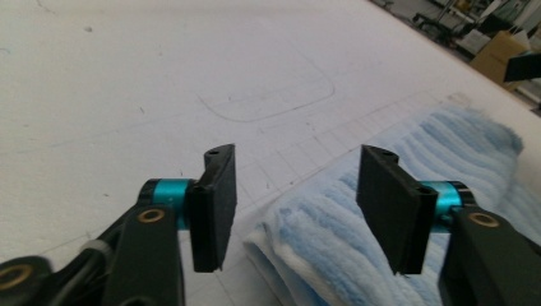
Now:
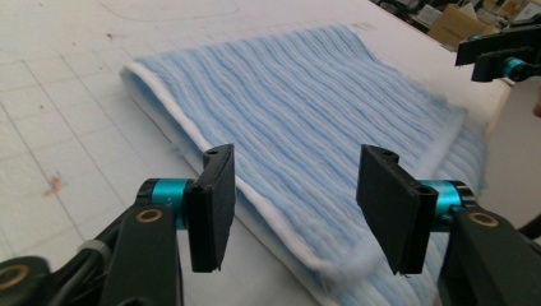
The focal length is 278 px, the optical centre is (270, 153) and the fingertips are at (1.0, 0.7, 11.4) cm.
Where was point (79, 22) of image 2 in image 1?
[181, 132]
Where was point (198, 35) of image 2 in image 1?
[304, 138]
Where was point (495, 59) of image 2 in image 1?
out of view
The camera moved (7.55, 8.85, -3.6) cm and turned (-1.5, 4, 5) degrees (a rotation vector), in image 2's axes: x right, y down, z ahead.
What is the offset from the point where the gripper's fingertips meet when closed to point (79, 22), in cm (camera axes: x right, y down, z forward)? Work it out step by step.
In image 1: (181, 132)
Lens distortion: small
Without the rotation = (181, 132) rotated by (1.5, -4, -5) degrees = (157, 133)
Parallax in y = 133 - 22 = 111 px
Pixels from centre = 133 - 153 = -20 px
Depth = (focal length * move down - pixels from centre * move ahead) / parallax = (278 * 8.85 - (-20) * (-3.6)) / 111 = (2460.3 - 72) / 111 = 2388.3 / 111 = 21.5 cm
Right of the camera ~ -15.0 cm
Down from the camera ~ -10.2 cm
Offset = (right, down, depth) - fingertips = (-15.0, -10.2, 21.5) - (1.0, 0.7, 11.4) = (-16.0, -10.9, 10.1) cm
Between the fingers? no
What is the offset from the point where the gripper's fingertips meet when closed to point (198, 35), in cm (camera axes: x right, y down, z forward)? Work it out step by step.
In image 1: (304, 138)
Lens distortion: small
Without the rotation = (304, 138) rotated by (1.5, -4, -5) degrees = (283, 129)
Parallax in y = 129 - 35 = 94 px
Pixels from centre = 129 - 153 = -24 px
Depth = (focal length * move down - pixels from centre * move ahead) / parallax = (278 * 8.85 - (-24) * (-3.6)) / 94 = (2460.3 - 86.4) / 94 = 2373.9 / 94 = 25.3 cm
Right of the camera = (x - centre x) * depth / focal length = (198 - 270) * 25.3 / 278 = -6.6 cm
Down from the camera = (y - centre y) * depth / focal length = (35 - 153) * 25.3 / 278 = -10.7 cm
Offset = (right, down, depth) - fingertips = (-6.6, -10.7, 25.3) - (1.0, 0.7, 11.4) = (-7.6, -11.4, 13.9) cm
Between the fingers? no
